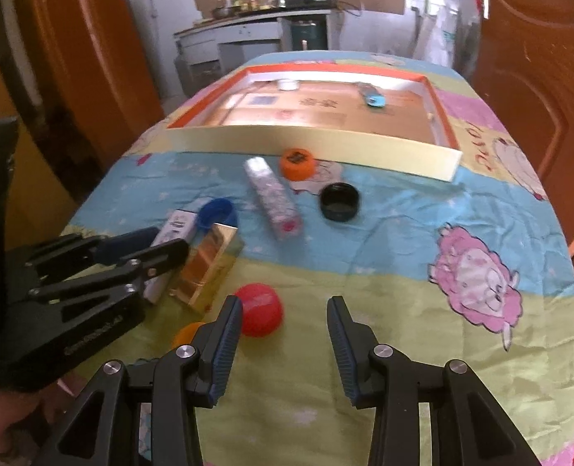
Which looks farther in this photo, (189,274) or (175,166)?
(175,166)

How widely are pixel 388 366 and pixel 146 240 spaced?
6.94 inches

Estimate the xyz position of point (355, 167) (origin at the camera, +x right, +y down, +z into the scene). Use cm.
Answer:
(5.9, -5.7, 21.3)

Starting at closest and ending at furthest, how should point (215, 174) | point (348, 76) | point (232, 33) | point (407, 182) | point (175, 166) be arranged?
point (407, 182) → point (215, 174) → point (175, 166) → point (348, 76) → point (232, 33)

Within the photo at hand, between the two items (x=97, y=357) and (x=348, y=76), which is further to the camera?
(x=348, y=76)

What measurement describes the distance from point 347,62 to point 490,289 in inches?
20.36

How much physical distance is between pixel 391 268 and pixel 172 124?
0.27 m

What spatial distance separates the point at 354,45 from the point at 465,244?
210.1 centimetres

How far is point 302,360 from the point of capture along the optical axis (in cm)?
12.3

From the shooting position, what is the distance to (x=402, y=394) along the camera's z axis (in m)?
0.06

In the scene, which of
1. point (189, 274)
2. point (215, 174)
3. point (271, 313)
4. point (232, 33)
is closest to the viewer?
point (271, 313)

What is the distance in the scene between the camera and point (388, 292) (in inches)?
5.52

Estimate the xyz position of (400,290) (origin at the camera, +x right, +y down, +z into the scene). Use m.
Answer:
(0.068, 0.034, 0.140)

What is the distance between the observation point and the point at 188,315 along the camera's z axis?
148 millimetres

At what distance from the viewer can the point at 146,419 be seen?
97 millimetres

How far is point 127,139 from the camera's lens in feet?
1.00

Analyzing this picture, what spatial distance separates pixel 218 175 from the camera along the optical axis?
229mm

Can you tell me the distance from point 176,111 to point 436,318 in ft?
1.43

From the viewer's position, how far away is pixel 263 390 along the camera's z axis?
0.12 meters

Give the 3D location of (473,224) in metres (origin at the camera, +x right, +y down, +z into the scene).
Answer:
(0.146, -0.007, 0.161)

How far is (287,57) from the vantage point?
52.4 centimetres

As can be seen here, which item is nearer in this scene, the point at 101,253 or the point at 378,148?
the point at 101,253

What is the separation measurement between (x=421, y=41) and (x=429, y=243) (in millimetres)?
1619
